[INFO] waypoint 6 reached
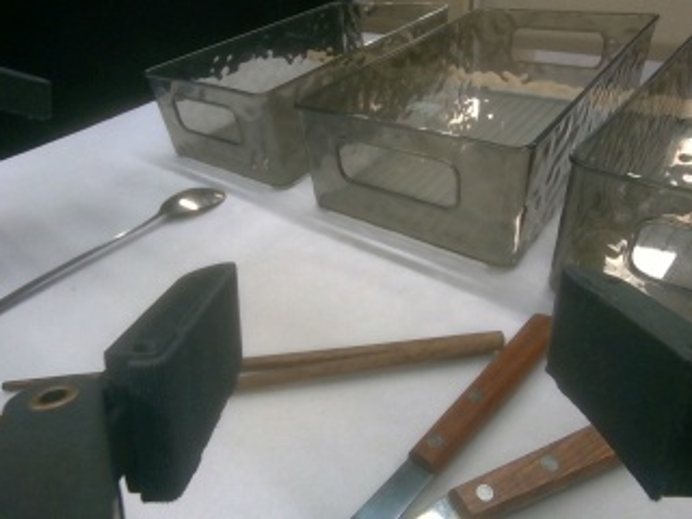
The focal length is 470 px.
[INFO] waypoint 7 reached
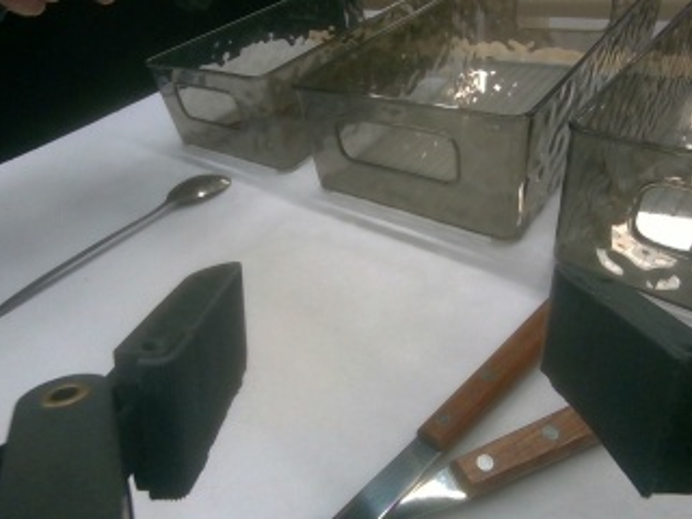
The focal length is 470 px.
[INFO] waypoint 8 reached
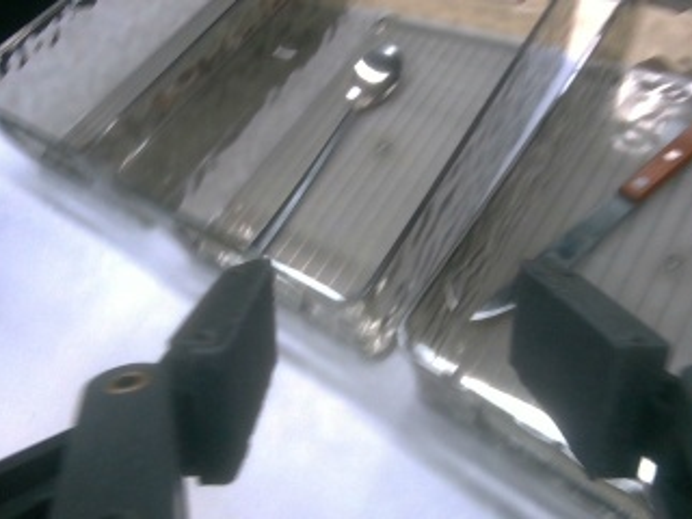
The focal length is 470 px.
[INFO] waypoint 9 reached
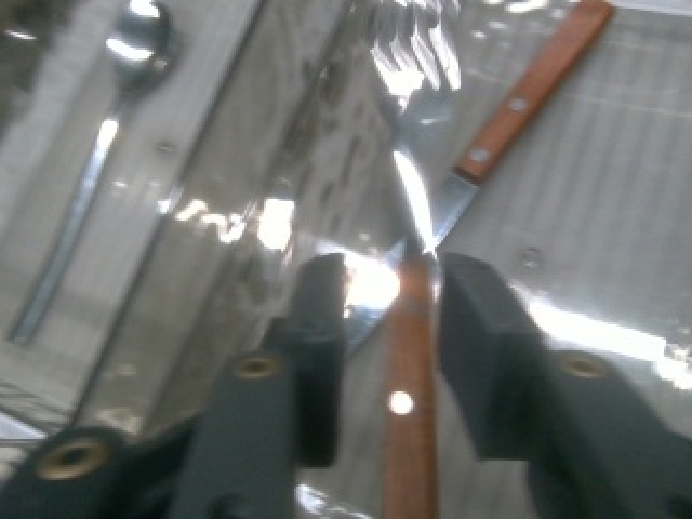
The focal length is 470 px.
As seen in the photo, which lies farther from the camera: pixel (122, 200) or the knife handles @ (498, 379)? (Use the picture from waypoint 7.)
Pixel (122, 200).

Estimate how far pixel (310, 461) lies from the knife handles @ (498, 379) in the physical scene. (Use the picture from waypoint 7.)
Approx. 8.3 cm.

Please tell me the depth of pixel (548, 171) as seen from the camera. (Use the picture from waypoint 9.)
Approx. 19.4 cm.

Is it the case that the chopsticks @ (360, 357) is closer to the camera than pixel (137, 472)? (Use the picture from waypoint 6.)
No.

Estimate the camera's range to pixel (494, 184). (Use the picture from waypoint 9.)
Approx. 19.6 cm.

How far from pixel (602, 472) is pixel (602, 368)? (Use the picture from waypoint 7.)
Approx. 11.3 cm.

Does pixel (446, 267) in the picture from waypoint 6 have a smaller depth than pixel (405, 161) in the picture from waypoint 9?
No.

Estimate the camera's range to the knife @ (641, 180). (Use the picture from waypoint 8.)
Approx. 25.6 cm.

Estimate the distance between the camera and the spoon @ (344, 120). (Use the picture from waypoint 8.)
Approx. 33.4 cm.

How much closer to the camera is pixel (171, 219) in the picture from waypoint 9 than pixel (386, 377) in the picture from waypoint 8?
10.5 cm.

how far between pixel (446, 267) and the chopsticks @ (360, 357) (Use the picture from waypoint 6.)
Approx. 8.5 cm.

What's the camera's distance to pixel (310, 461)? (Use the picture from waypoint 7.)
Approx. 19.0 cm.

